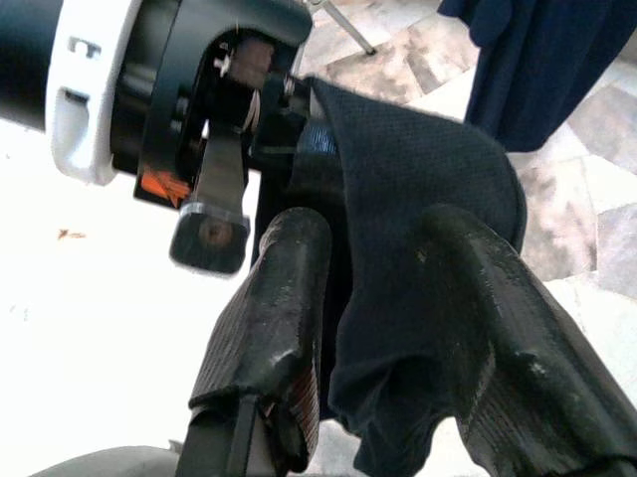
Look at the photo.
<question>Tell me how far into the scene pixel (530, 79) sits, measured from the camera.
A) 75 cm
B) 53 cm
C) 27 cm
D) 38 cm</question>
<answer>A)</answer>
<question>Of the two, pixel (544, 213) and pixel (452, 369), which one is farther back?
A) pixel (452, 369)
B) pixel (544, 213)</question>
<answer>B)</answer>
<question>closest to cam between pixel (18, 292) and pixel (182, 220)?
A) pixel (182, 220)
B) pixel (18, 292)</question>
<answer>A)</answer>
